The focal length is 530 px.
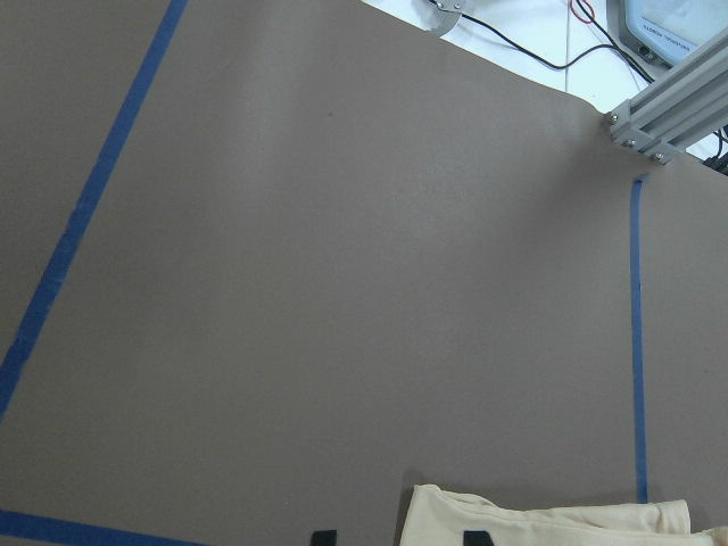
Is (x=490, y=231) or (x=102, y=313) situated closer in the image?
(x=102, y=313)

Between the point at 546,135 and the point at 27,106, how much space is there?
378 mm

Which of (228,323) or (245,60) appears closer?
(228,323)

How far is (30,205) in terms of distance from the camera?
0.284m

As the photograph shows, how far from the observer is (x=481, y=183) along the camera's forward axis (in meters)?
0.406

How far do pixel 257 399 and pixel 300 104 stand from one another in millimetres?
203

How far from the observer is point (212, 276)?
12.13 inches

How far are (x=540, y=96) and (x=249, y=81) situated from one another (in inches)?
10.08

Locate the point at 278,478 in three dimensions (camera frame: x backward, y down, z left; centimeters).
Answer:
(-28.6, 10.9, 4.7)

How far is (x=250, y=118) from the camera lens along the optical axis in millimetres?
350

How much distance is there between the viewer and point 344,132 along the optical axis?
14.76 inches

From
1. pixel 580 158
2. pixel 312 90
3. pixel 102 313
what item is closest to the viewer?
pixel 102 313

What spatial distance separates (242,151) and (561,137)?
27.6cm

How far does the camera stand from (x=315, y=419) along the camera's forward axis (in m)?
0.303

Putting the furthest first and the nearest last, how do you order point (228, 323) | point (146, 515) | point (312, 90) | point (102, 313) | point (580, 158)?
point (580, 158)
point (312, 90)
point (228, 323)
point (102, 313)
point (146, 515)

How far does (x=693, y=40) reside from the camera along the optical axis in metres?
0.730

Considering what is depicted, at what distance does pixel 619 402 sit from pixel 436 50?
0.309m

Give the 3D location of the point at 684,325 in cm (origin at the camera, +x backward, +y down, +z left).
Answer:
(-43.8, 4.1, -26.5)

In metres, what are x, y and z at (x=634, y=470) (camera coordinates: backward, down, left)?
(-0.373, 0.137, -0.190)

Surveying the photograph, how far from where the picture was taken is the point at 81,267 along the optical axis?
0.284 meters

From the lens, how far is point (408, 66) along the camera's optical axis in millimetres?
417

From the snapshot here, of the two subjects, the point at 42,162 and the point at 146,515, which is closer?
the point at 146,515

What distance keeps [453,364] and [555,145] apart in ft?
0.735
